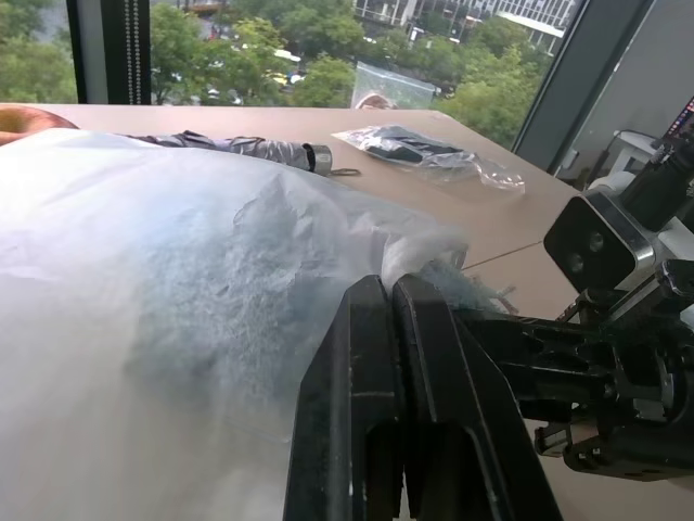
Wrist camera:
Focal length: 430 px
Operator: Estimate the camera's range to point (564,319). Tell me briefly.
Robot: Point (564,319) has a depth from the camera of 0.144 m.
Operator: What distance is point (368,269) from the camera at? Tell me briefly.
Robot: From the lens, point (368,269) is about 0.103 m away.
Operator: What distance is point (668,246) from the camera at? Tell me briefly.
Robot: The z-distance from the camera to point (668,246) is 0.132 m.
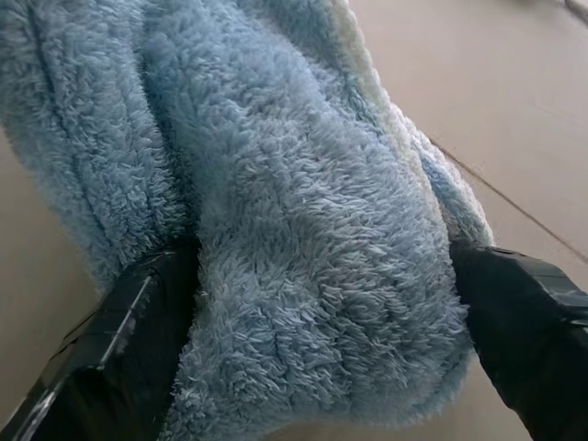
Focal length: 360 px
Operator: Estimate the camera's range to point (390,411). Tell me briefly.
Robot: Point (390,411) has a depth from the camera of 0.074 m.
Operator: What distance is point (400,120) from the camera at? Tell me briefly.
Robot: From the lens, point (400,120) is about 0.082 m away.
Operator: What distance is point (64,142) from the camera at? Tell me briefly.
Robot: The z-distance from the camera to point (64,142) is 0.071 m.
